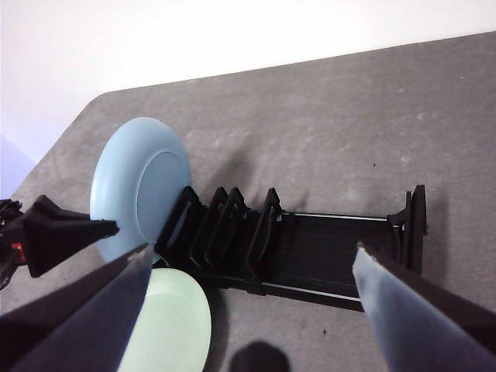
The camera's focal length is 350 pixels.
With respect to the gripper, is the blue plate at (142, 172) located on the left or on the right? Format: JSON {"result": "left"}
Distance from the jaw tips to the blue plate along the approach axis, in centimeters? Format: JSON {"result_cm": 26.0}
